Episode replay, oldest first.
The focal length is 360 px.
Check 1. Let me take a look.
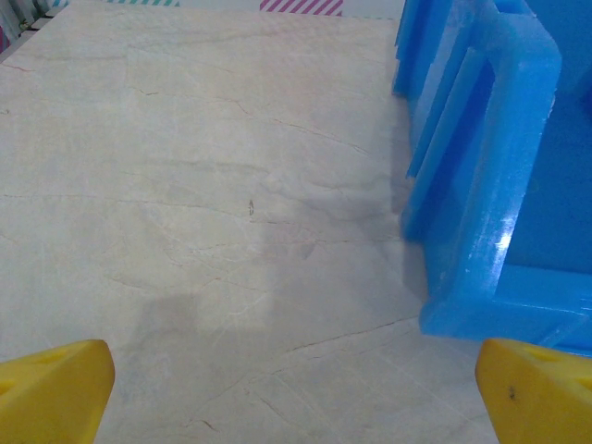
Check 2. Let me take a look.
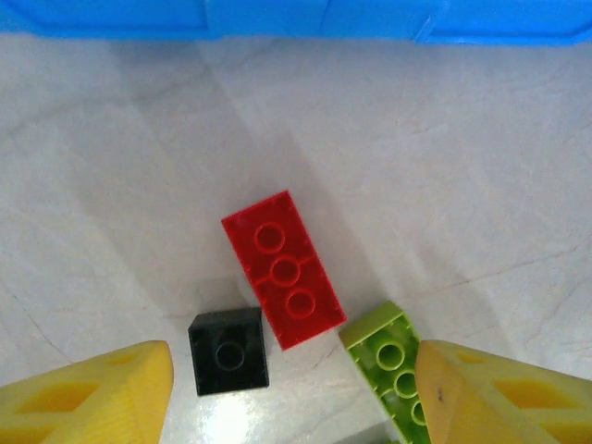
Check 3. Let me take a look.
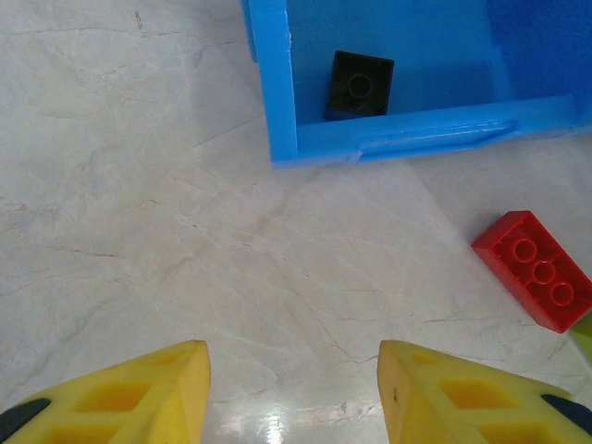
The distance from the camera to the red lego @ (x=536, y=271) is 0.201 m.
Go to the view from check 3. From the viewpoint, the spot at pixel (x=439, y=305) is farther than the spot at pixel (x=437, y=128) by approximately 0.055 m.
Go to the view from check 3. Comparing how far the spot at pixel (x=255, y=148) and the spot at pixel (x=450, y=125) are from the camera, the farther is the spot at pixel (x=255, y=148).
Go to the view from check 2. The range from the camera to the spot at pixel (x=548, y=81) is 0.182 m.
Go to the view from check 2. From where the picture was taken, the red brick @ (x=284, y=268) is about 0.159 m away.
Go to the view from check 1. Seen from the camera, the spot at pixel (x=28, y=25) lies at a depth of 0.368 m.
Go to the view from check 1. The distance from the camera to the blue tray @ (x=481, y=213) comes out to 0.102 m.
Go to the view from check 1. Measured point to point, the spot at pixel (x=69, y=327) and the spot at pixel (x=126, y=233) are 0.052 m apart.
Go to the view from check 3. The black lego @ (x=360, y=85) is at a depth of 0.192 m.
